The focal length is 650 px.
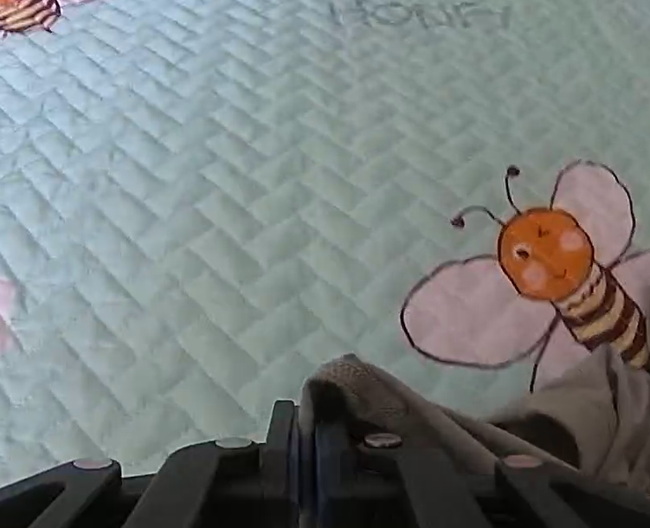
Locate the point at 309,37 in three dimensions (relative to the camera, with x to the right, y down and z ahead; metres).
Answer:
(-0.008, -0.129, 0.352)

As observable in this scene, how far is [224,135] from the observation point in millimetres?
290

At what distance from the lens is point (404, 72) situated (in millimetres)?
336

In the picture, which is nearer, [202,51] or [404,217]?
[404,217]

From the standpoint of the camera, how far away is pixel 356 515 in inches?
3.88

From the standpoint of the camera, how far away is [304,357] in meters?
0.22

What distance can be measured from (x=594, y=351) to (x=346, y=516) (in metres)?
0.14

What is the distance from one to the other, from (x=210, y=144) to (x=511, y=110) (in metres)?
0.16

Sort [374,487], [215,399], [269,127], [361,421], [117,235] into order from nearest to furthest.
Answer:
1. [374,487]
2. [361,421]
3. [215,399]
4. [117,235]
5. [269,127]

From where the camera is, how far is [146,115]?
295 mm

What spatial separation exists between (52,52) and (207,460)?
0.30m

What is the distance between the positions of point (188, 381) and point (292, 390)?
0.115ft

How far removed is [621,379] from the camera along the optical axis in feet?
0.64

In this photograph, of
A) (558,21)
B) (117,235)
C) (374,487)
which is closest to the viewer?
(374,487)

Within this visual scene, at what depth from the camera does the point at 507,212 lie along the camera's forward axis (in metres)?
0.27

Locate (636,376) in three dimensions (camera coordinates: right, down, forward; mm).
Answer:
(109, 39, 204)

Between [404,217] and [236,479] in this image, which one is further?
[404,217]

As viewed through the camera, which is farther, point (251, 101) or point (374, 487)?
point (251, 101)

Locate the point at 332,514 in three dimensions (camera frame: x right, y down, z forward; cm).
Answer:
(0.1, 4.1, 9.9)

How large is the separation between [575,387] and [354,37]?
0.801 ft

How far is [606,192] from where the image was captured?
289mm

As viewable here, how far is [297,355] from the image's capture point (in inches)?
8.62

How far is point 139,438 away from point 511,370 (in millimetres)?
130
